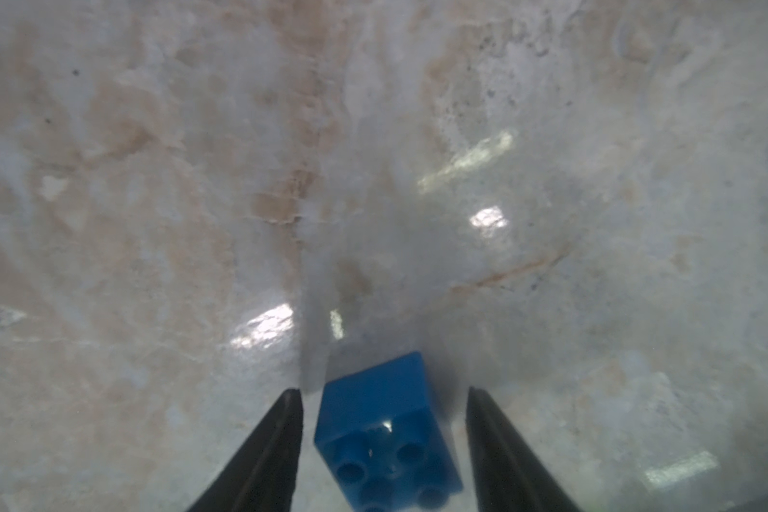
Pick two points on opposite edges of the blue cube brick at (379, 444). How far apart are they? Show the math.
True size ≈ 3.1 cm
Opposite edges: (325, 461), (439, 426)
Apparent size = sqrt((439 - 325)^2 + (461 - 426)^2) = 119 px
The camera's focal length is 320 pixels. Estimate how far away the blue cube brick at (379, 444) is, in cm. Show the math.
Depth = focal length * true size / apparent size = 320 * 3.1 / 119 = 8.3 cm
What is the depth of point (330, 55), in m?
0.073
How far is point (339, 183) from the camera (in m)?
0.082
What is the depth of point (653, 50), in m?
0.073
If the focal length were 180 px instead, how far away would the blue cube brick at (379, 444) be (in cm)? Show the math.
Depth = focal length * true size / apparent size = 180 * 3.1 / 119 = 4.7 cm
